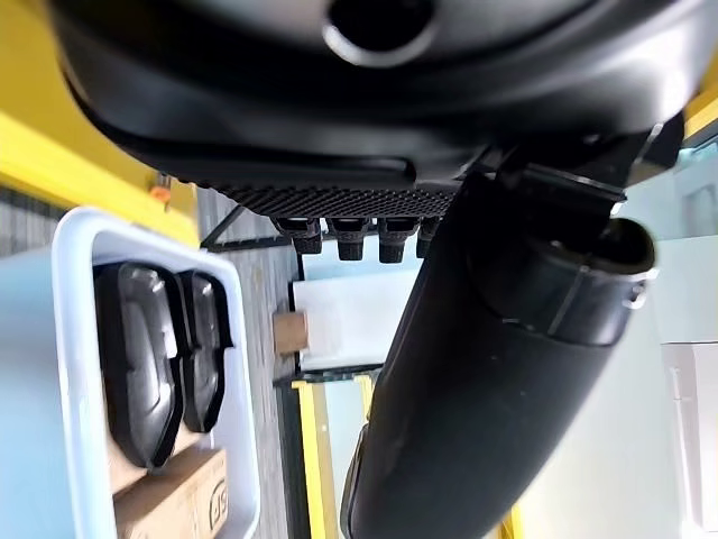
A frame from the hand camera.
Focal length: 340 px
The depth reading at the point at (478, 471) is 6.6 cm.
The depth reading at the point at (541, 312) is 5.0 cm.
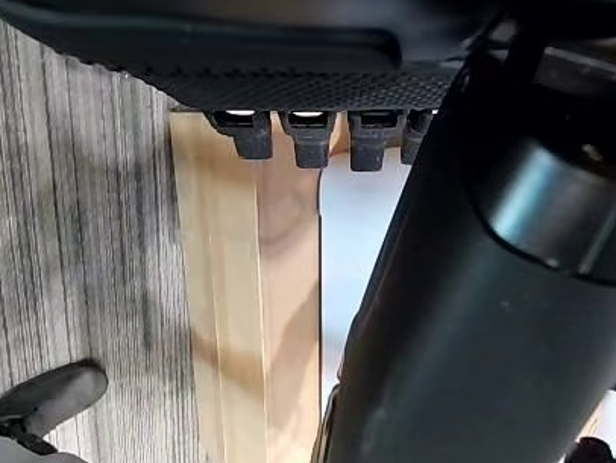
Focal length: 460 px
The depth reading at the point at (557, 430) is 6.0 cm.
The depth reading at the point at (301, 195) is 55.2 cm.
